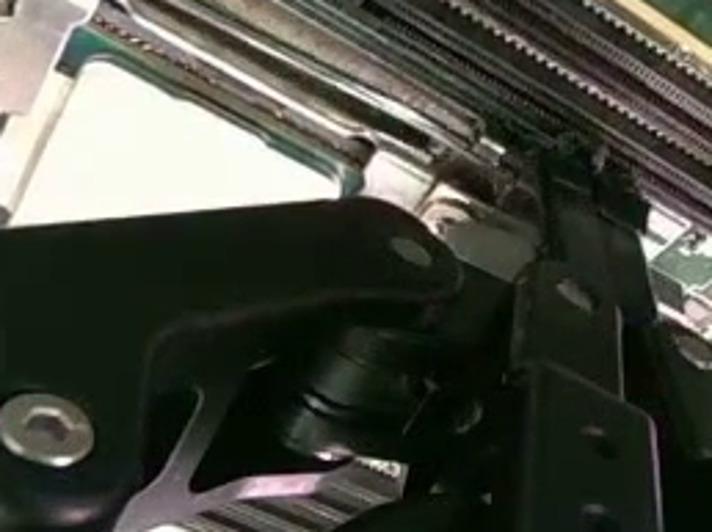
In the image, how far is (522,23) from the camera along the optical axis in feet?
0.441

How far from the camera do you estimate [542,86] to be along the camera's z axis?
14.1 cm

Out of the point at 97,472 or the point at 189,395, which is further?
the point at 189,395

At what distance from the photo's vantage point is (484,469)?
9.2 centimetres

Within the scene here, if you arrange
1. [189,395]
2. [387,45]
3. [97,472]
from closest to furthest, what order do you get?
1. [97,472]
2. [189,395]
3. [387,45]

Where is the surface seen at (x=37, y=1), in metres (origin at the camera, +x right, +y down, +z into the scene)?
(-0.039, -0.033, 0.141)

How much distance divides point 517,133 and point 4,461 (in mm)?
97

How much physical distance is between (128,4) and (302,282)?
5.8 centimetres

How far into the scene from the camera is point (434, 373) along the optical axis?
0.112 meters

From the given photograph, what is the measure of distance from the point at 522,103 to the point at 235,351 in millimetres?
64

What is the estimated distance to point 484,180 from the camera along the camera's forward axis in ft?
0.506

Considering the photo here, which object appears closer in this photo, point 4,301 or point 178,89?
point 4,301

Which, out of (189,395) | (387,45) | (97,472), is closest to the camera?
(97,472)

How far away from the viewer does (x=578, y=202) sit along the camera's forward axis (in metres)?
0.144

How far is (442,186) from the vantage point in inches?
6.19

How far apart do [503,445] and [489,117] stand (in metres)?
0.073

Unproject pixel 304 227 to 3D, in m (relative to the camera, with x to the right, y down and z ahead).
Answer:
(-0.005, -0.004, 0.110)

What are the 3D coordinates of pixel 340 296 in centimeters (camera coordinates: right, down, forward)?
(-0.1, 0.3, 10.3)

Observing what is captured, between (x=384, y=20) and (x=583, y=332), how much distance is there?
49 millimetres

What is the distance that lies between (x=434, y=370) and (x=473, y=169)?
5.1 centimetres

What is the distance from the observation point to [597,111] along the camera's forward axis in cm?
14.4

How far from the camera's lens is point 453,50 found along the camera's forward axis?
13.9cm

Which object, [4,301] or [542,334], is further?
[542,334]
